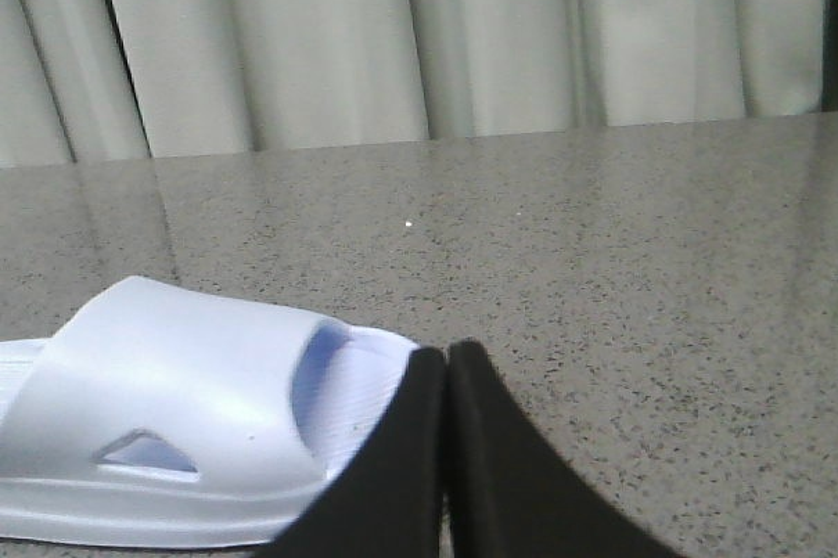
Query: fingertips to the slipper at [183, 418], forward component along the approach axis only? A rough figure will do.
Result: Approx. 7 centimeters.
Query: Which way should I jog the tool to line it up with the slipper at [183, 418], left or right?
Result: Left.
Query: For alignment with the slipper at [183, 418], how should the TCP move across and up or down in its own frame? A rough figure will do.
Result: 8 centimeters left and 6 centimeters down.
